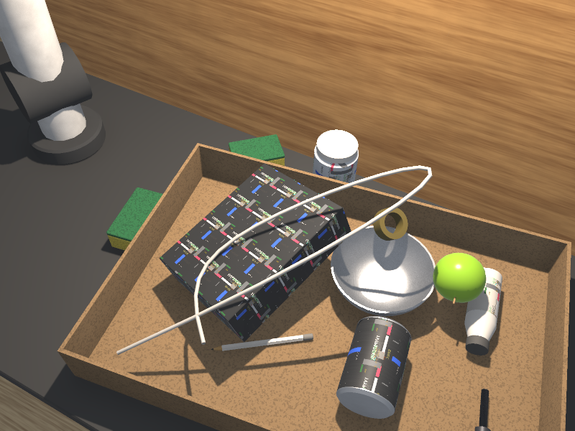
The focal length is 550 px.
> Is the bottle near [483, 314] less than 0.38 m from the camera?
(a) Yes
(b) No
b
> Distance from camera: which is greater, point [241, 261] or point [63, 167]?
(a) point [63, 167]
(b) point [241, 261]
a
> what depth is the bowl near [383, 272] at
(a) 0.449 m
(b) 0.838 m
b
